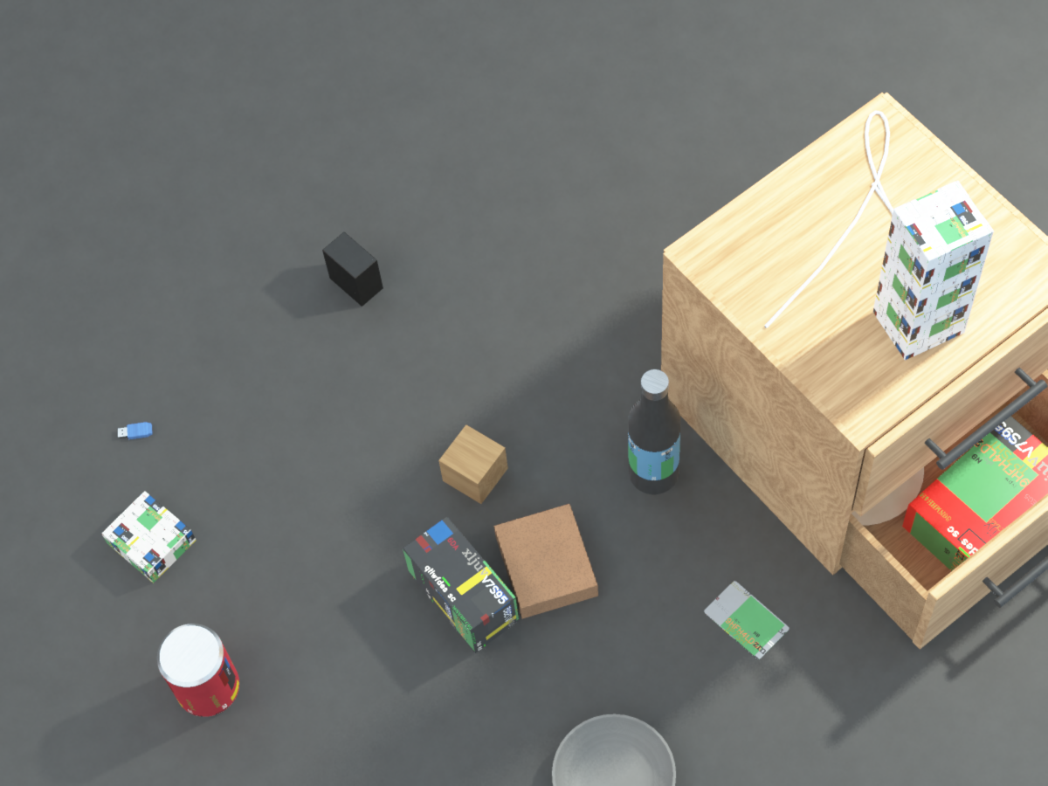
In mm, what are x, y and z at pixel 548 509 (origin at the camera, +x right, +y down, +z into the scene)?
(30, 139, 2411)

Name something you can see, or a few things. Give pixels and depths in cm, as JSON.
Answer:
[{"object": "bottle", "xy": [654, 437], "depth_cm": 228.5}]

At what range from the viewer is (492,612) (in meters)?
2.274

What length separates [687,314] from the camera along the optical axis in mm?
2234

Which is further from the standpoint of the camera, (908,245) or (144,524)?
(144,524)

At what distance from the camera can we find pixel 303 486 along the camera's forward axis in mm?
2442

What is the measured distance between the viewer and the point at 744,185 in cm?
261.0

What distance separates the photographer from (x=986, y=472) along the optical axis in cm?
232.3

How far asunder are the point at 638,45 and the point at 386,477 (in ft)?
2.334

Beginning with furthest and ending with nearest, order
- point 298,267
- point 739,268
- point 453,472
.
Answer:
point 298,267 > point 453,472 > point 739,268

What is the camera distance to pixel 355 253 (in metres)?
2.510

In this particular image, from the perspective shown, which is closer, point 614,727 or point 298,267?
point 614,727

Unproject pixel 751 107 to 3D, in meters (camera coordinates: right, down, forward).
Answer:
(0.300, -0.376, 2.667)

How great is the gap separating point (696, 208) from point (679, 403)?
30.0 cm

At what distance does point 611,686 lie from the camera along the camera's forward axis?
7.559 ft

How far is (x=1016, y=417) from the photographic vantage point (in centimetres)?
242.5

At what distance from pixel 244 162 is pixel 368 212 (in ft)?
0.617

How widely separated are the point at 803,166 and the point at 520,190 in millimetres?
505
